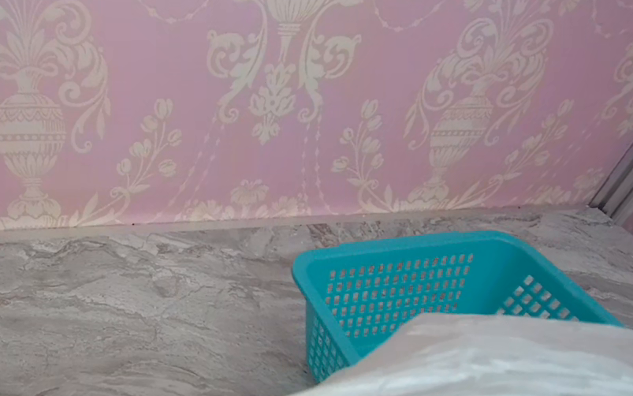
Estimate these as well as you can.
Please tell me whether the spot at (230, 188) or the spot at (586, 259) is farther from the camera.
Of the spot at (230, 188) and the spot at (586, 259), the one sitting further away is the spot at (586, 259).
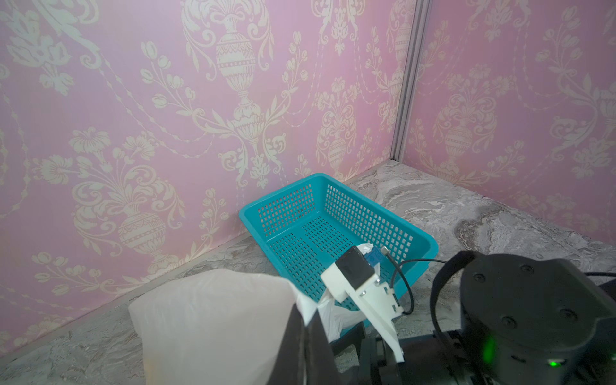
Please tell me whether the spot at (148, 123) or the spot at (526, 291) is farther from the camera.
Of the spot at (148, 123) and the spot at (526, 291), the one sitting further away is the spot at (148, 123).
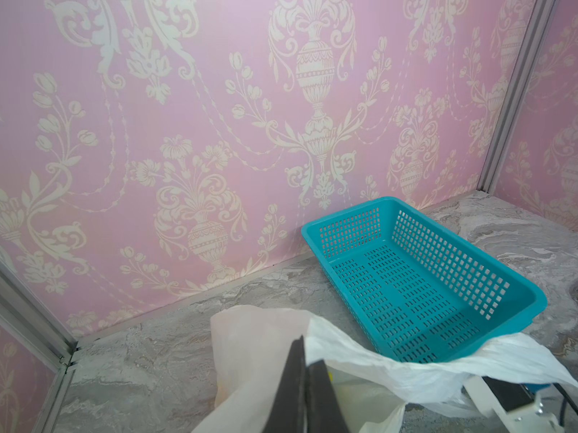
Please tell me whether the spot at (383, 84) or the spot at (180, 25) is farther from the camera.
Of the spot at (383, 84) and the spot at (180, 25), the one sitting further away is the spot at (383, 84).
